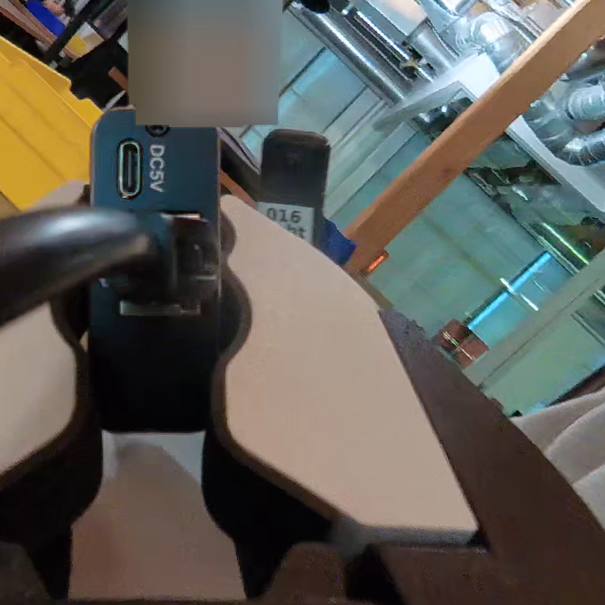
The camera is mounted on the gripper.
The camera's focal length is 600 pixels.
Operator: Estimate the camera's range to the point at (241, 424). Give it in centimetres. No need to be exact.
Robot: It's about 8 centimetres away.
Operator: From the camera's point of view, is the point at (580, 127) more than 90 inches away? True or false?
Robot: true
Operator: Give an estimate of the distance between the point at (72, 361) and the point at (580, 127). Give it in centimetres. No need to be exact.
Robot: I'd say 469 centimetres.
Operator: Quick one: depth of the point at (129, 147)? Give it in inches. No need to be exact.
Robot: 4 inches, roughly.
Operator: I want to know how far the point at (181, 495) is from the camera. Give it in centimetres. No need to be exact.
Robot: It's roughly 36 centimetres from the lens.
